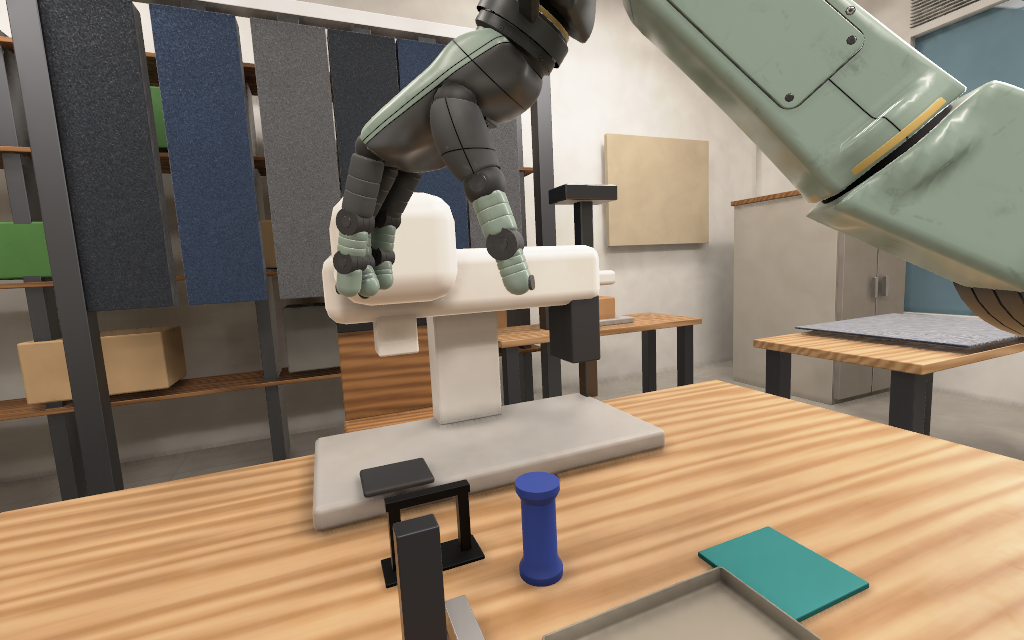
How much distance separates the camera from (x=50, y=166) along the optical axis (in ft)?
6.41

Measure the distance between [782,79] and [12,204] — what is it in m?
3.29

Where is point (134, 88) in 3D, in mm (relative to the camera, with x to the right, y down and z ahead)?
(-1705, -1046, 2054)

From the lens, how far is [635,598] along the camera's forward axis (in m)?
0.57

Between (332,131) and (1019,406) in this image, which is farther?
(1019,406)

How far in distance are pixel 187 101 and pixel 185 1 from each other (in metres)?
0.45

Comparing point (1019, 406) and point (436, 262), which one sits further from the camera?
point (1019, 406)

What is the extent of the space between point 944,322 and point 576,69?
10.637ft

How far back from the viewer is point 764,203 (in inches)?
149.37

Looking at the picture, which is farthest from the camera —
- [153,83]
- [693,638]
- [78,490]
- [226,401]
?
[226,401]

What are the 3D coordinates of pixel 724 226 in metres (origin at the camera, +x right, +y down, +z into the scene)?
(2.264, -0.996, 4.844)

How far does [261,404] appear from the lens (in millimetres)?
3292

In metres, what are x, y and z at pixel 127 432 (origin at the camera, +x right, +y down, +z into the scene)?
(-2.538, 0.743, 3.001)

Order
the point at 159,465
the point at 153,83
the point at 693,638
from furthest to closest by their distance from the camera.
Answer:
the point at 159,465 > the point at 153,83 > the point at 693,638

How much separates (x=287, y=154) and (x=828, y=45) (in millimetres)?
2552

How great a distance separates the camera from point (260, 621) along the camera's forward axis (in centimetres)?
55.9

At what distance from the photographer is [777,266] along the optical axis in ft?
12.26

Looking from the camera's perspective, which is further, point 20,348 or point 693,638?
point 20,348

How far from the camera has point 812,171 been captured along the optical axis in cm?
24.3

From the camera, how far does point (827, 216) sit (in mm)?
259

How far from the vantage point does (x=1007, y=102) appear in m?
0.21

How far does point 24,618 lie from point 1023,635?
46.35 inches

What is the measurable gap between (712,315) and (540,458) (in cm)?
453.1
